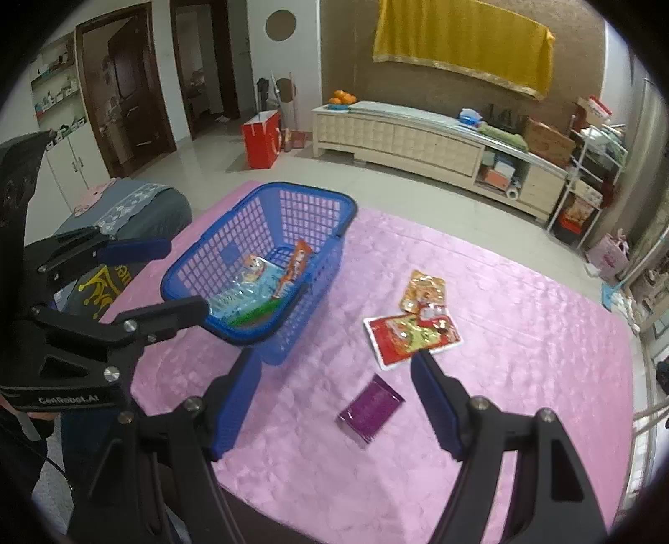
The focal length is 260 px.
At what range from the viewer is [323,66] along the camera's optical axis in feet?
4.037

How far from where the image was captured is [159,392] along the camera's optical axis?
25.5 centimetres

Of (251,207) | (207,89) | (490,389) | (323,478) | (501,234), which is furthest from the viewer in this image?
(207,89)

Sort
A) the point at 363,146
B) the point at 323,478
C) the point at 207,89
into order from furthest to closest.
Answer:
the point at 207,89
the point at 363,146
the point at 323,478

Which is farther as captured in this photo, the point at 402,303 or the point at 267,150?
the point at 267,150

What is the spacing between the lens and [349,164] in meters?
1.407

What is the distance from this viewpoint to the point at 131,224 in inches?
20.79

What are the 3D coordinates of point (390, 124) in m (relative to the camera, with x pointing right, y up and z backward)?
(0.293, 0.842, -1.143)

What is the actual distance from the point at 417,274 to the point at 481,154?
111.8cm

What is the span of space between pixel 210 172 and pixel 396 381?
1731 millimetres

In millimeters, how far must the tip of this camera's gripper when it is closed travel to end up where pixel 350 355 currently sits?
180

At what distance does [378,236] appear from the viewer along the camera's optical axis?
0.434m

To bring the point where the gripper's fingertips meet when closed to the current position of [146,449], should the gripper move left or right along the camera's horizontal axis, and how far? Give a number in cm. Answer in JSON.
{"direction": "left", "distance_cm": 6.3}

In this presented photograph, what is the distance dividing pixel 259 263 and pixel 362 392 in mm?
216

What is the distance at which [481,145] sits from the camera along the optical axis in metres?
1.001

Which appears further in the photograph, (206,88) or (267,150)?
(206,88)

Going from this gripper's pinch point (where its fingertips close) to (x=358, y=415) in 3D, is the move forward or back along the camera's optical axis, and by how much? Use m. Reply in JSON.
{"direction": "forward", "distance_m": 0.123}

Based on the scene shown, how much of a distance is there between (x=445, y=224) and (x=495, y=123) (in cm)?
75.2

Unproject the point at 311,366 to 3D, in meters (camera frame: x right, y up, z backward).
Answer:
(-0.027, -0.097, -0.292)

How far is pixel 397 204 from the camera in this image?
1.153 meters

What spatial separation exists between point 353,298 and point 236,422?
0.931ft

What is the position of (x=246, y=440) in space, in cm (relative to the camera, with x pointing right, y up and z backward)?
(-9.7, -17.2, -23.4)

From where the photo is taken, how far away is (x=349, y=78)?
126.1 centimetres

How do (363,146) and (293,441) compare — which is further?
(363,146)

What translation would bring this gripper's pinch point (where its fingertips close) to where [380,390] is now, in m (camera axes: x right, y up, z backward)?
(0.050, -0.082, -0.140)

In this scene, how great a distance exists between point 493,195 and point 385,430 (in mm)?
1383

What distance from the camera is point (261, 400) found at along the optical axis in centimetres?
26.5
